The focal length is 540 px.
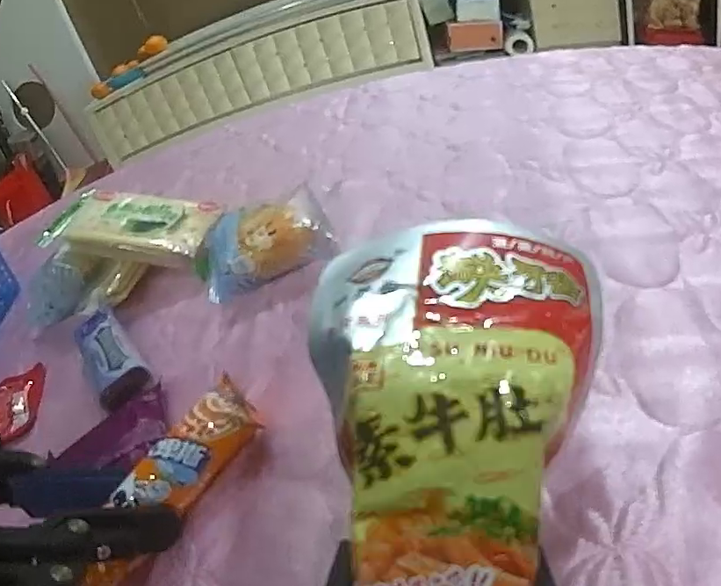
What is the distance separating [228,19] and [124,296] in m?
1.61

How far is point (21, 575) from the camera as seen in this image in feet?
0.32

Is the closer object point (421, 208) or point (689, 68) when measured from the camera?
point (421, 208)

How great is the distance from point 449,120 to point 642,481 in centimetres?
29.0

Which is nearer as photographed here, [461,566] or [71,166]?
[461,566]

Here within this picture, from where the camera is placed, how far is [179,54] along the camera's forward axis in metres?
1.48

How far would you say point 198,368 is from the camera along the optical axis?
9.51 inches

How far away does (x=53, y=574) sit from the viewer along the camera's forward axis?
103mm

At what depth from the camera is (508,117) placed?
1.136ft

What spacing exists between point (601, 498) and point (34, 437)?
277mm

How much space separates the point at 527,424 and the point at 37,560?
12.6 cm

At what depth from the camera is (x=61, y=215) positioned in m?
0.32

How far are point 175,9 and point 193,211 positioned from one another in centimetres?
181.3

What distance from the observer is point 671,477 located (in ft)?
0.44

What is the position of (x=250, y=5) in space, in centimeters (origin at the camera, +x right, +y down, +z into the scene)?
(-41.5, -104.1, 170.0)

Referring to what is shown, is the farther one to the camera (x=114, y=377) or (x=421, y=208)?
(x=421, y=208)

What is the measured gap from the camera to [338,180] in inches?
13.35

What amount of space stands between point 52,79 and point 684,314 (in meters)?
2.30

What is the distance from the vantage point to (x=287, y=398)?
0.684 ft

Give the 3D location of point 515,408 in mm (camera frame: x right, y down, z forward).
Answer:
(28, 21, 92)

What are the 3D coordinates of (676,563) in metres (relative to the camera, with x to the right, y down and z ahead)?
(0.086, 0.071, 0.114)

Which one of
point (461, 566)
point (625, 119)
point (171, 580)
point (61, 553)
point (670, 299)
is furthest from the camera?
point (625, 119)

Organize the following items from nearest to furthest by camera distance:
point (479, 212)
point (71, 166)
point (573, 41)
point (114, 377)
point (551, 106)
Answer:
point (114, 377) → point (479, 212) → point (551, 106) → point (573, 41) → point (71, 166)
